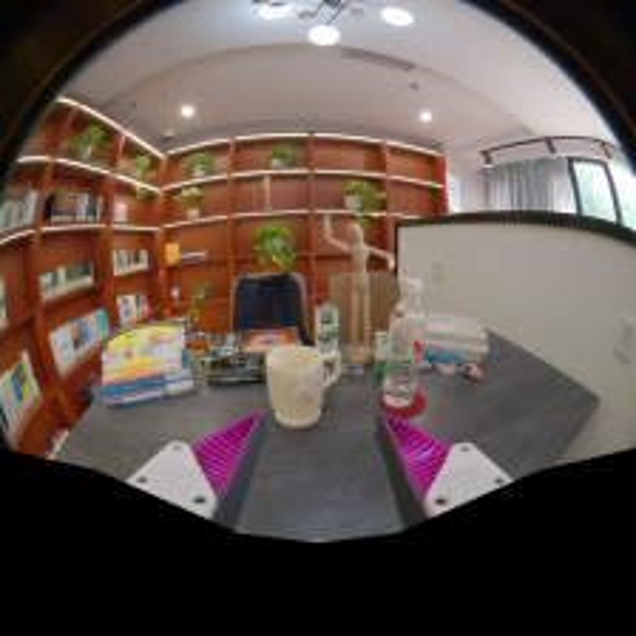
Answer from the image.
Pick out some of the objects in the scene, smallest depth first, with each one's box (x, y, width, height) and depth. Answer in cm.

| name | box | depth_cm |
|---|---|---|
| white ceramic mug | [264, 344, 77, 85] | 34.5 |
| clear plastic bottle | [383, 278, 43, 131] | 36.1 |
| red round coaster | [380, 395, 46, 22] | 41.3 |
| green and white box | [375, 332, 14, 43] | 53.2 |
| green and white box | [315, 304, 23, 48] | 56.4 |
| wooden mannequin figure | [324, 210, 71, 153] | 56.8 |
| brown chair | [327, 270, 73, 74] | 122.6 |
| green potted plant | [128, 156, 28, 43] | 158.1 |
| green potted plant | [179, 150, 37, 26] | 193.1 |
| green potted plant | [173, 187, 31, 32] | 204.9 |
| green potted plant | [270, 145, 25, 25] | 205.9 |
| green potted plant | [344, 179, 42, 48] | 222.9 |
| book | [165, 241, 14, 23] | 224.9 |
| green potted plant | [253, 221, 42, 52] | 227.6 |
| wooden bookshelf | [0, 97, 446, 357] | 227.6 |
| green potted plant | [187, 281, 29, 43] | 244.1 |

